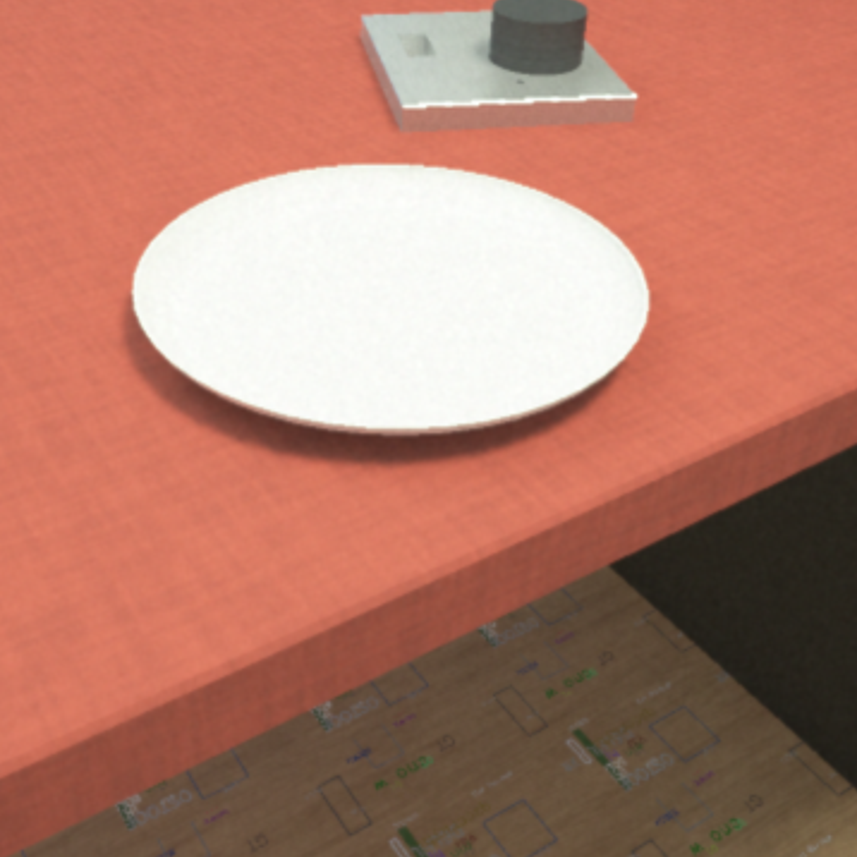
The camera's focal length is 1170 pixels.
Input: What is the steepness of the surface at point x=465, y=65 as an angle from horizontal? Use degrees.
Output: 0
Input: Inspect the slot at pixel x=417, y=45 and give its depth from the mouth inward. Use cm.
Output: 0.8
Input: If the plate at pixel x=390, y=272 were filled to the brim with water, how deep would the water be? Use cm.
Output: 1.1
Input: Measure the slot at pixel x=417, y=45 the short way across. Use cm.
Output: 1.4
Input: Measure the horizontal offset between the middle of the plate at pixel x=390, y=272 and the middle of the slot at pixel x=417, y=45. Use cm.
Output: 22.8
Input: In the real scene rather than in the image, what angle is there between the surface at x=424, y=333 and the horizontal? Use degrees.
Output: 0
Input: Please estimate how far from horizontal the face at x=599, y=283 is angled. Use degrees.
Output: 24
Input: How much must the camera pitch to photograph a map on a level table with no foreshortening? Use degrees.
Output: 52
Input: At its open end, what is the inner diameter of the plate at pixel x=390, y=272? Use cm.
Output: 16.7
